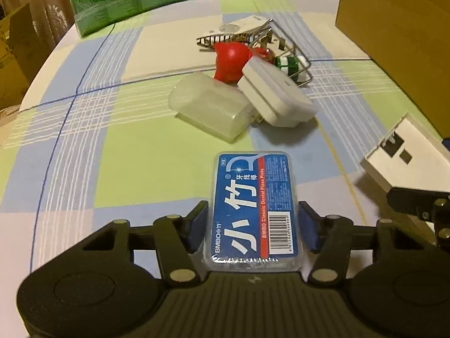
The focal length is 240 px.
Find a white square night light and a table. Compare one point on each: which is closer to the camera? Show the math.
White square night light: pixel (274, 93), depth ≈ 18.9 cm
Table: pixel (97, 142), depth ≈ 21.4 cm
Comparison: 18.9 < 21.4
Closer to the camera: white square night light
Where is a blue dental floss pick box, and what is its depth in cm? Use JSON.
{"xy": [253, 200], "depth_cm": 14.6}
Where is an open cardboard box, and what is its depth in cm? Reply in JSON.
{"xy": [423, 47], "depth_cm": 22.1}
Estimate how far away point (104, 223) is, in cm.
16.4
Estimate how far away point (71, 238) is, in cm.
15.1
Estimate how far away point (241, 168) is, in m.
0.162
